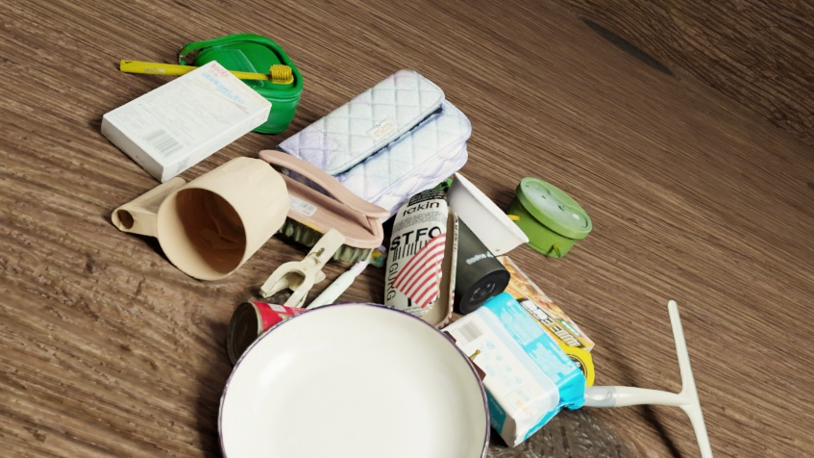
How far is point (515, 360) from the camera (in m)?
0.790
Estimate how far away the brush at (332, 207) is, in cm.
86.3
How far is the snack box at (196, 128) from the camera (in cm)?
89.0
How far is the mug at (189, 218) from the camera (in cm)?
78.3
